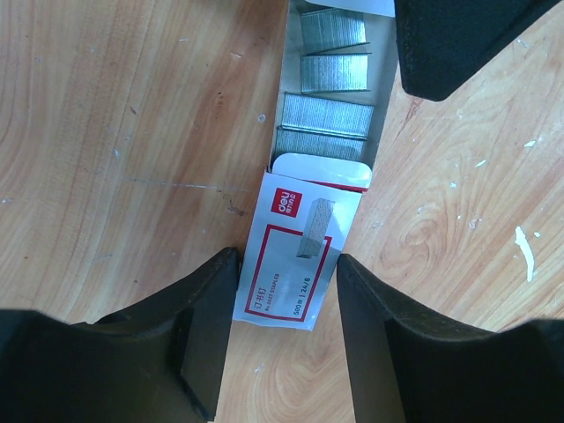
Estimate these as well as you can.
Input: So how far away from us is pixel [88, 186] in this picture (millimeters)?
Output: 133
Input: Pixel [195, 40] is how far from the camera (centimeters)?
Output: 11.6
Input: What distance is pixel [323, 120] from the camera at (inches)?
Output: 4.9
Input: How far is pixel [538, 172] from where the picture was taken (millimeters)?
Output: 147
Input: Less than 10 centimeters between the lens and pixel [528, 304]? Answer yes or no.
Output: No.
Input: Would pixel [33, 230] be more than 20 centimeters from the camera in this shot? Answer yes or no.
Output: No.
